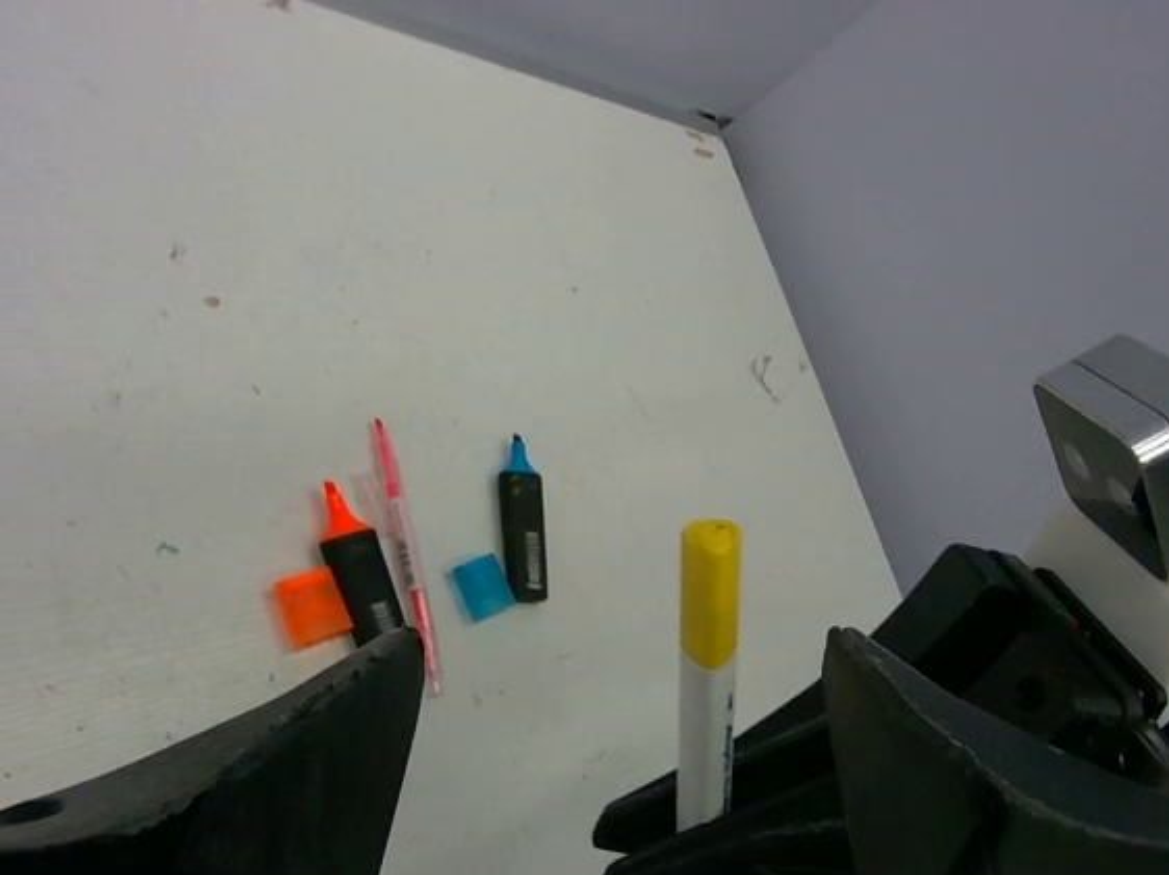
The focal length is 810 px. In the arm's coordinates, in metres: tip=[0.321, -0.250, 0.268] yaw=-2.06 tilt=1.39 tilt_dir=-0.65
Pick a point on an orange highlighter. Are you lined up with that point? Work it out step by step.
Orange highlighter: at (348, 545)
Where the gripper would land, going straight down: (213, 795)
Offset right in the picture ≈ 0.026 m
Offset up in the picture ≈ 0.111 m
Picture right, in the arm's axes = (cos(yaw), sin(yaw)) = (cos(-2.06), sin(-2.06)) = (-0.470, -0.883)
Picture up, in the arm's axes = (-sin(yaw), cos(yaw)) = (0.883, -0.470)
Move = offset right · picture right + offset up · picture up = 0.026 · (-0.470, -0.883) + 0.111 · (0.883, -0.470) = (0.086, -0.075) m
New position = tip + move = (0.321, -0.250) + (0.086, -0.075) = (0.407, -0.325) m
Length of the move = √(0.086² + (-0.075)²) = 0.114 m
Lined up (within 0.02 m)? 0.114 ≥ 0.02, so no
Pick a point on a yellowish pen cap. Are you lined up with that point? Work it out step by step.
Yellowish pen cap: at (710, 580)
Where the gripper would land, going straight down: (213, 795)
Offset right in the picture ≈ 0.014 m
Offset up in the picture ≈ 0.013 m
Picture right, in the arm's axes = (cos(yaw), sin(yaw)) = (cos(-2.06), sin(-2.06)) = (-0.470, -0.883)
Picture up, in the arm's axes = (-sin(yaw), cos(yaw)) = (0.883, -0.470)
Move = offset right · picture right + offset up · picture up = 0.014 · (-0.470, -0.883) + 0.013 · (0.883, -0.470) = (0.005, -0.018) m
New position = tip + move = (0.321, -0.250) + (0.005, -0.018) = (0.326, -0.268) m
Length of the move = √(0.005² + (-0.018)²) = 0.019 m
Lined up (within 0.02 m)? 0.019 < 0.02, so yes
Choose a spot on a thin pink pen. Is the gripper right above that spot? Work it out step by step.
Thin pink pen: at (400, 524)
Where the gripper would land, going straight down: (213, 795)
Offset right in the picture ≈ 0.052 m
Offset up in the picture ≈ 0.136 m
Picture right, in the arm's axes = (cos(yaw), sin(yaw)) = (cos(-2.06), sin(-2.06)) = (-0.470, -0.883)
Picture up, in the arm's axes = (-sin(yaw), cos(yaw)) = (0.883, -0.470)
Move = offset right · picture right + offset up · picture up = 0.052 · (-0.470, -0.883) + 0.136 · (0.883, -0.470) = (0.096, -0.110) m
New position = tip + move = (0.321, -0.250) + (0.096, -0.110) = (0.417, -0.360) m
Length of the move = √(0.096² + (-0.110)²) = 0.146 m
Lined up (within 0.02 m)? 0.146 ≥ 0.02, so no
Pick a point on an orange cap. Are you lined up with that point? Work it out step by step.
Orange cap: at (313, 607)
Where the gripper would land, going straight down: (213, 795)
Offset right in the picture ≈ 0.019 m
Offset up in the picture ≈ 0.080 m
Picture right, in the arm's axes = (cos(yaw), sin(yaw)) = (cos(-2.06), sin(-2.06)) = (-0.470, -0.883)
Picture up, in the arm's axes = (-sin(yaw), cos(yaw)) = (0.883, -0.470)
Move = offset right · picture right + offset up · picture up = 0.019 · (-0.470, -0.883) + 0.080 · (0.883, -0.470) = (0.062, -0.054) m
New position = tip + move = (0.321, -0.250) + (0.062, -0.054) = (0.383, -0.304) m
Length of the move = √(0.062² + (-0.054)²) = 0.082 m
Lined up (within 0.02 m)? 0.082 ≥ 0.02, so no
